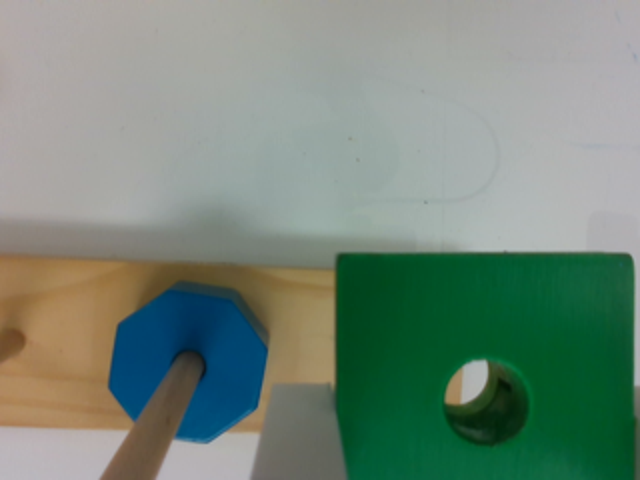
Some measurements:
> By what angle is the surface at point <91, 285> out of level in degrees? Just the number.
1
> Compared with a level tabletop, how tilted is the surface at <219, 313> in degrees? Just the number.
5
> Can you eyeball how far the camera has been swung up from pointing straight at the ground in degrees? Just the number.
4
